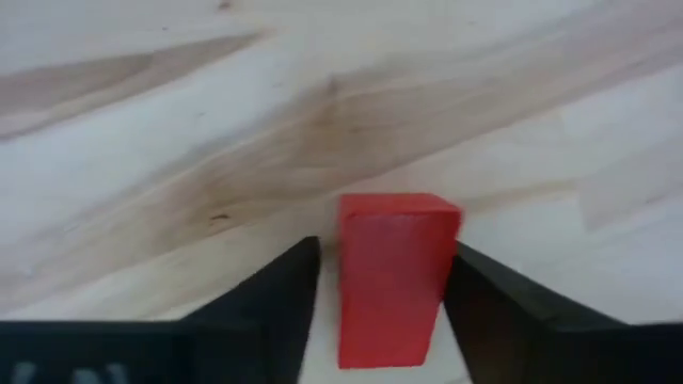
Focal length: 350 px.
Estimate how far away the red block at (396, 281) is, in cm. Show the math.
True span ≈ 2.8 cm
Edge pixels: (339, 281), (446, 281)
Span in the image = 446 - 339 = 107 px
Depth = focal length × true span / span in the image = 350 × 2.8 / 107 = 9.2 cm
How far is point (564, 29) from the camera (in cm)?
10.8
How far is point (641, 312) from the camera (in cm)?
12.9
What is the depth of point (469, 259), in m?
0.086
